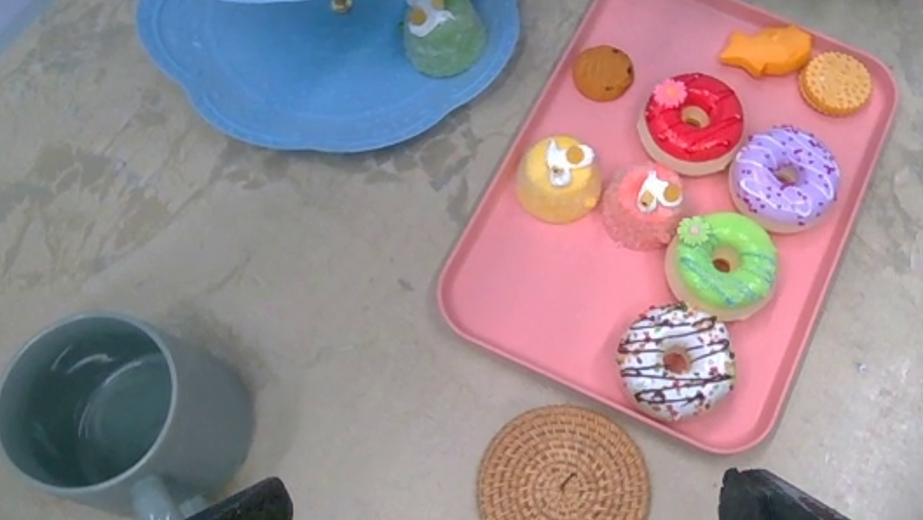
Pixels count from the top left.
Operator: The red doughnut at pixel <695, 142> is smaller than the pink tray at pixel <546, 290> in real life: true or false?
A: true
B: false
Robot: A
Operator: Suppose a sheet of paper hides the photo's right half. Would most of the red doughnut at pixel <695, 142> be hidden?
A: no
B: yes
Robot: B
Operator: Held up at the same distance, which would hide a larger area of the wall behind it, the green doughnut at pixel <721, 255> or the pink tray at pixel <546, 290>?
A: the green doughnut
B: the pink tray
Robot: B
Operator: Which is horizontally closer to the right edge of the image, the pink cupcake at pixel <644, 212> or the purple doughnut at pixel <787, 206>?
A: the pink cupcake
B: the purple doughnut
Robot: B
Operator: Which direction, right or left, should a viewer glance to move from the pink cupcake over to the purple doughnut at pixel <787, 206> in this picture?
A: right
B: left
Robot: A
